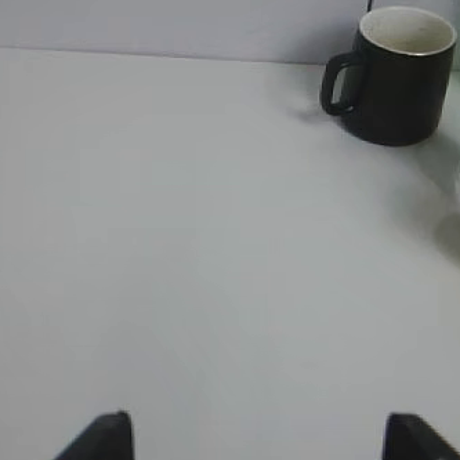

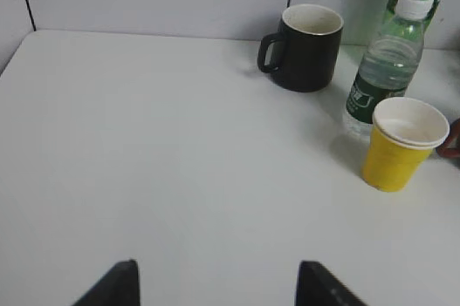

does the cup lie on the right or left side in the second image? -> right
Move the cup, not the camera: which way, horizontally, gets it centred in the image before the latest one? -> left
